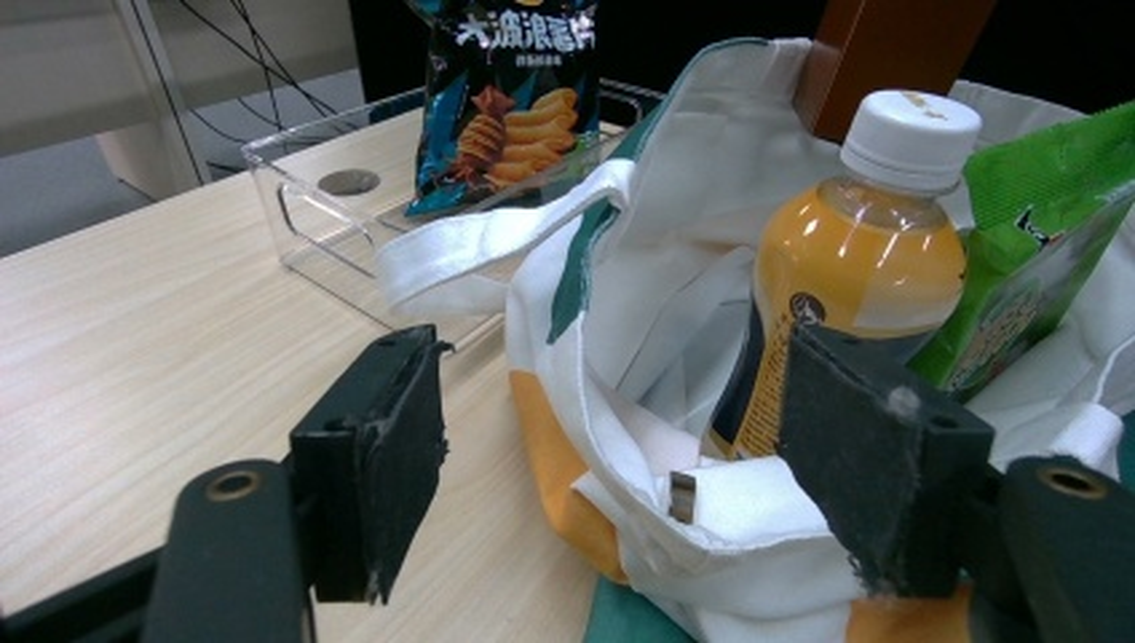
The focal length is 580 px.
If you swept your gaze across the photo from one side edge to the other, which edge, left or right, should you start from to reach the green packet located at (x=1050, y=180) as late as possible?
Left.

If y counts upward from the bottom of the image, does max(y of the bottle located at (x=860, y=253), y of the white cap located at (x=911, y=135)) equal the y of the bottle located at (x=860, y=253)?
No.

